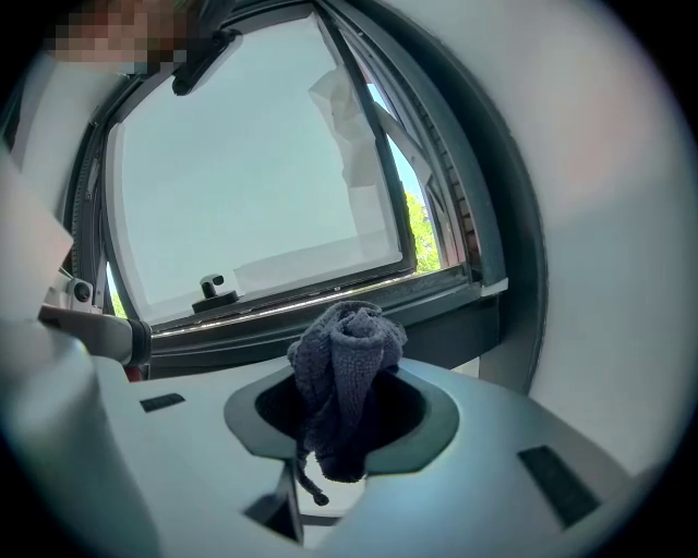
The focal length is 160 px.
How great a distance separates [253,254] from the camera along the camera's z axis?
302mm

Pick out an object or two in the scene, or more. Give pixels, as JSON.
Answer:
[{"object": "bunched dark grey-blue terry cloth", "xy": [347, 364]}]

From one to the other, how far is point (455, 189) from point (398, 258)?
0.539 ft

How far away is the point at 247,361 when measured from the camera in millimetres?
127

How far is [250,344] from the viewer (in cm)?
12.7

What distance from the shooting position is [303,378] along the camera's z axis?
0.244ft

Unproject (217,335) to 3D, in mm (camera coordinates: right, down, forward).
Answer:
(-131, 62, 136)

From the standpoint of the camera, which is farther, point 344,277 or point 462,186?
point 344,277

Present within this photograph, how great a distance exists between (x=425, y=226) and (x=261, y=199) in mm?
310

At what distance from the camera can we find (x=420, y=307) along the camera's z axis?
124 millimetres

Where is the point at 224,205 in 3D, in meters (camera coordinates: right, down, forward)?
(-0.249, -0.140, 0.274)

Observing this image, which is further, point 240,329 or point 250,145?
point 250,145

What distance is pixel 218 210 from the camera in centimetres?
27.5

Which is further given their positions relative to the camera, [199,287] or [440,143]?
[199,287]

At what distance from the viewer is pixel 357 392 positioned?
0.072 meters

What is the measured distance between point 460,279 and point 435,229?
0.478 feet

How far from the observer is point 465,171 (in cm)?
10.6

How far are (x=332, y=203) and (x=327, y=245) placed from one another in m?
0.081
